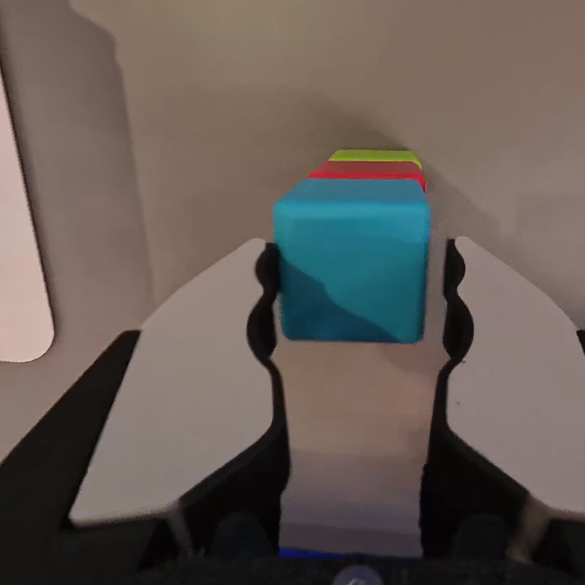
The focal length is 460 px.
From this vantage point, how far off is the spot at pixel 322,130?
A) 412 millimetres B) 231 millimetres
B

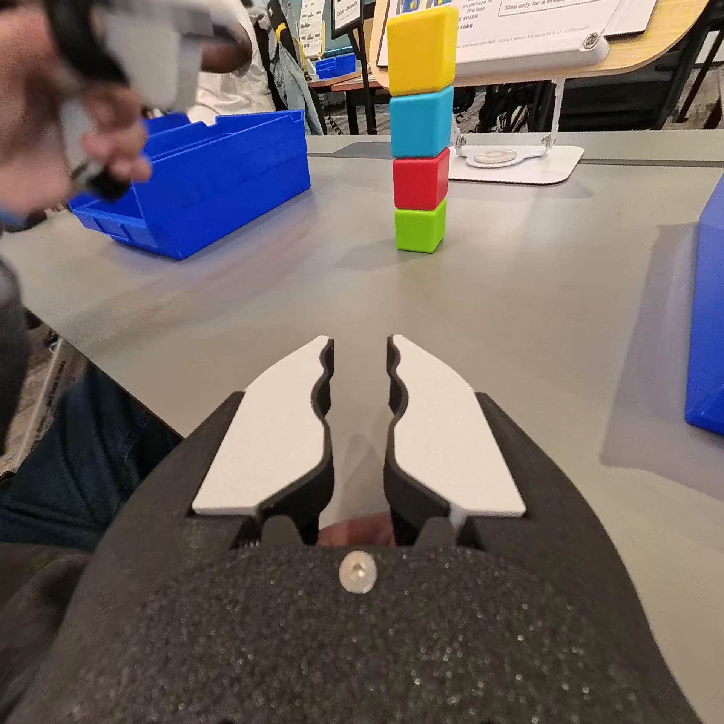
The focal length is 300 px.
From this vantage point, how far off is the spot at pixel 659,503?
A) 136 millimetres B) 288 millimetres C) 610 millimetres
A

